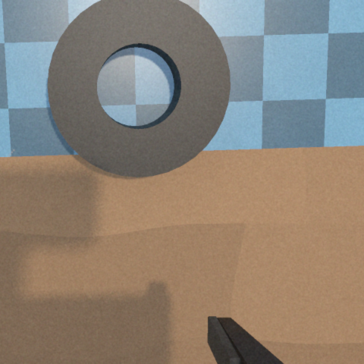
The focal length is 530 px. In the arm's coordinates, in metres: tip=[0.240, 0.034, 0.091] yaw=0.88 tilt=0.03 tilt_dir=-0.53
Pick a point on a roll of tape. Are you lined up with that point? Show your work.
Roll of tape: pixel (185, 64)
Where the gripper would land: (85, 247)
Gap right in the image ≈ 0.039 m
Gap up in the image ≈ 0.077 m
Image right, in the arm's axes = (cos(yaw), sin(yaw)) = (cos(0.88), sin(0.88)) = (0.637, 0.771)
Image up, in the arm's axes = (-sin(yaw), cos(yaw)) = (-0.771, 0.637)
Move = gap right × image right + gap up × image up = 0.039 × (0.637, 0.771) + 0.077 × (-0.771, 0.637) = (-0.035, 0.079) m
Goal = tip + move = (0.240, 0.034) + (-0.035, 0.079) = (0.205, 0.113) m
Length of the move = √((-0.035)² + 0.079²) = 0.086 m
Lined up (within 0.02 m)? 0.086 ≥ 0.02, so no
